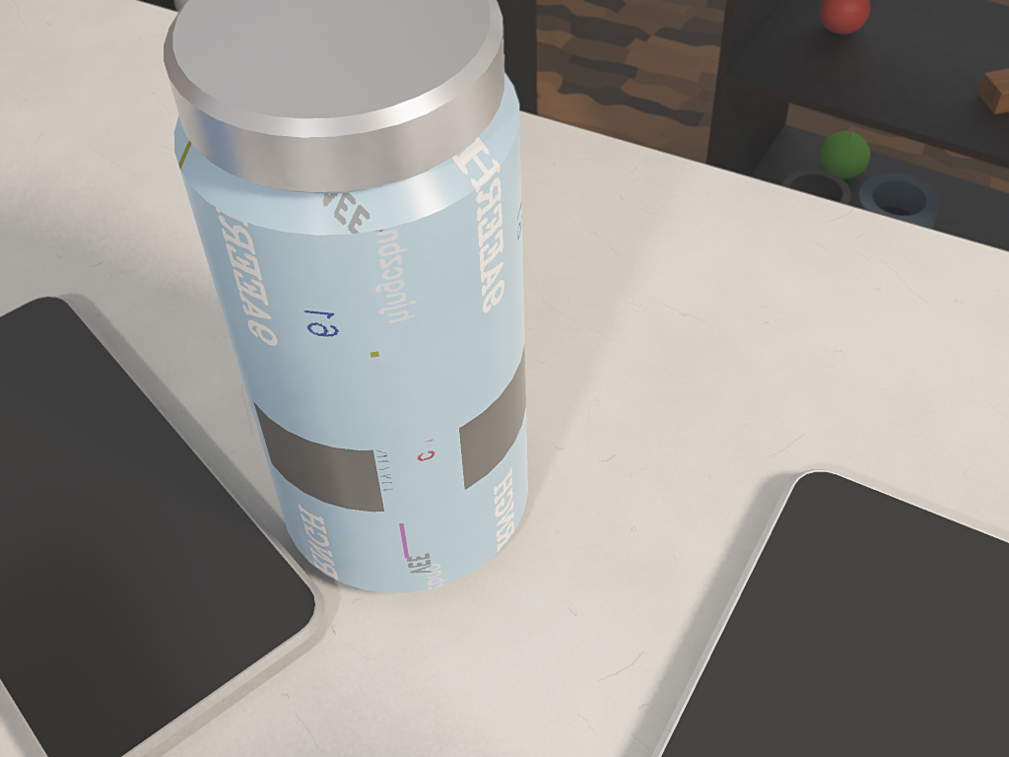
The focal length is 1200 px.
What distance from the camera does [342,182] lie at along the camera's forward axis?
192mm

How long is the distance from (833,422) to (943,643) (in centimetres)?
7.1

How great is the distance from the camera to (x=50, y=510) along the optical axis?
29.9 cm

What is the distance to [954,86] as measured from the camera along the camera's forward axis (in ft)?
4.850

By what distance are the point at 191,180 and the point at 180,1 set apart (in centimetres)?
157.0

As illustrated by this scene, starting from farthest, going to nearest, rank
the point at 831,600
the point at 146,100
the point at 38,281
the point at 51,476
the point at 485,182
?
the point at 146,100
the point at 38,281
the point at 51,476
the point at 831,600
the point at 485,182

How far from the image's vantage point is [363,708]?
0.271 meters

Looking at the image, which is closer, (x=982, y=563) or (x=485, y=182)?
(x=485, y=182)

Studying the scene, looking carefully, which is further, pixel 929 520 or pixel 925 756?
pixel 929 520

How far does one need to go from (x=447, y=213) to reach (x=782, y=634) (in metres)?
0.132

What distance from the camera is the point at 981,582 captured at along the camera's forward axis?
0.913 feet

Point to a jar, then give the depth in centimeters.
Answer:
(367, 267), 20.3 centimeters

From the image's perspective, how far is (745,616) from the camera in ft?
0.900

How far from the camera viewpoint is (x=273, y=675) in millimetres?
275

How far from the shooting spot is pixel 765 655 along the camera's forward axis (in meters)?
0.268

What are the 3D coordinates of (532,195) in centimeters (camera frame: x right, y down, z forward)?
(0.9, -5.8, 38.4)

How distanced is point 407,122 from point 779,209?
215mm

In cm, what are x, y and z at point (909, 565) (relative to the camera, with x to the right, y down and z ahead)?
(9.5, 4.4, 28.2)
